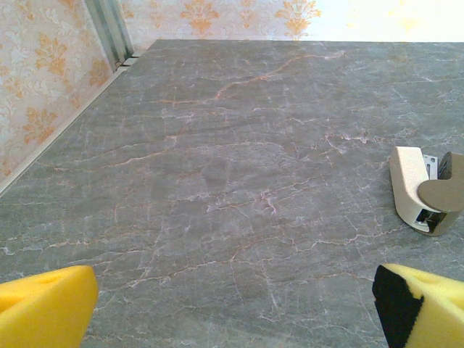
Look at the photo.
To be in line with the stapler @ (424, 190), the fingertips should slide 12.0 centimeters right.
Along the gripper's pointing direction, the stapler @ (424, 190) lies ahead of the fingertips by 8.8 centimeters.
